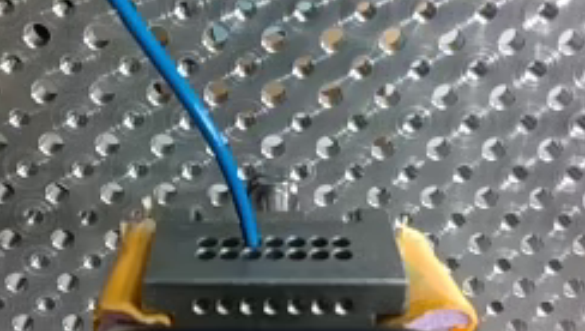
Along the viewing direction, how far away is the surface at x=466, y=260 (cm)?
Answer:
It's about 28.9 centimetres away.
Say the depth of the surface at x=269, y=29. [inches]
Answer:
Maybe 9.6 inches.
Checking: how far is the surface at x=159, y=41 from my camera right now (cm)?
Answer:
I'd say 24.5 centimetres.
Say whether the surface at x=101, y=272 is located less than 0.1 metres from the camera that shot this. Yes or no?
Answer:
no
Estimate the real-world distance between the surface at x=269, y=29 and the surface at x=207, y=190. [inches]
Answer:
About 2.6 inches.
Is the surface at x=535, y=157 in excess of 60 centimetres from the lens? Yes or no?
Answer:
no
